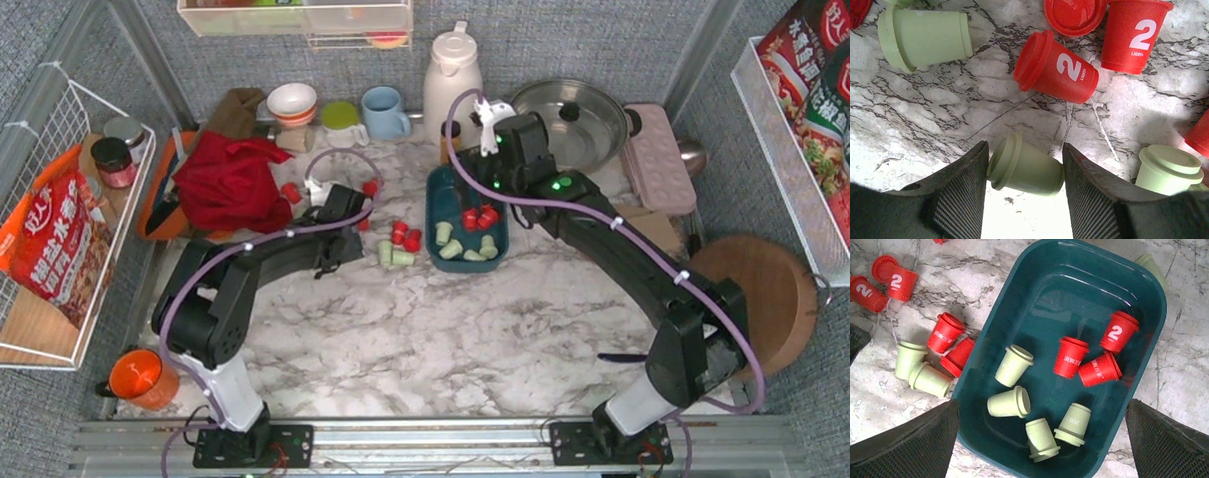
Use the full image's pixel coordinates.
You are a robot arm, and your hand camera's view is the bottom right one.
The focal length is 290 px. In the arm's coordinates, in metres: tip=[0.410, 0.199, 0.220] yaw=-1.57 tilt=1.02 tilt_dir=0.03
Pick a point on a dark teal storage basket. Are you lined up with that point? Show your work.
Dark teal storage basket: pixel (1133, 291)
Going straight down, the gripper lands at: (1051, 412)
Gap right in the picture ~ 0.096 m
Gap up in the picture ~ 0.137 m
Picture right, in the arm's axes = (cos(yaw), sin(yaw)) = (cos(-1.57), sin(-1.57)) = (0.001, -1.000)
Picture up, in the arm's axes = (-sin(yaw), cos(yaw)) = (1.000, 0.001)
Move = gap right * picture right + gap up * picture up = 0.096 * (0.001, -1.000) + 0.137 * (1.000, 0.001) = (0.137, -0.096) m
New position = tip + move = (0.410, 0.199) + (0.137, -0.096) = (0.547, 0.103) m
Distance to move = sqrt(0.137**2 + (-0.096)**2) = 0.167 m
Lined up (within 0.02 m)? 0.167 >= 0.02, so no
